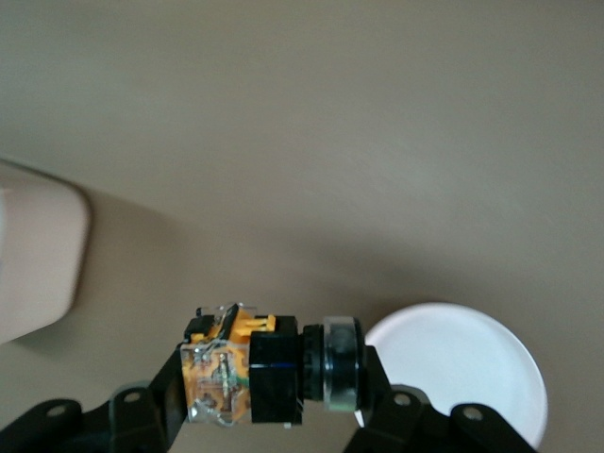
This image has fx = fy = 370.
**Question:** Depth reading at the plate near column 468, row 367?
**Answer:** Approximately 373 mm.

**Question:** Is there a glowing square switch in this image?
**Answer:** No.

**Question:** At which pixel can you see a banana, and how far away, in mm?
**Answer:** This photo doesn't show any banana.

